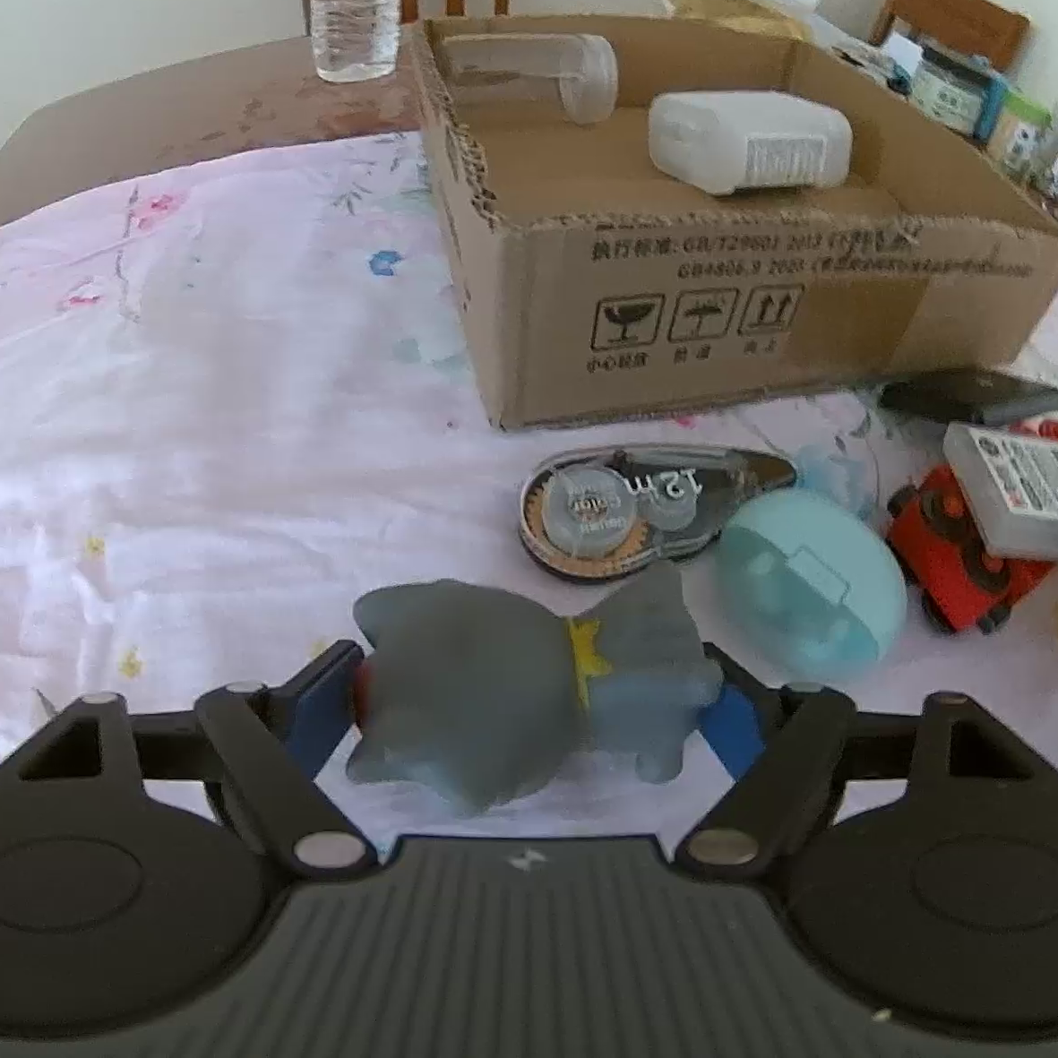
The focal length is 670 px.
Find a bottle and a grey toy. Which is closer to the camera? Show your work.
Bottle: at (347, 29), depth ≈ 37.3 cm
Grey toy: at (481, 687), depth ≈ 12.4 cm
Compare the depths: 12.4 < 37.3
Answer: grey toy
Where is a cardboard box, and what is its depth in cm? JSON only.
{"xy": [611, 288], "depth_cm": 16.9}
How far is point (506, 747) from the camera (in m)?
0.121
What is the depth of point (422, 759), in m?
0.119
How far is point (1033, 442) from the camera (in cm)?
17.6
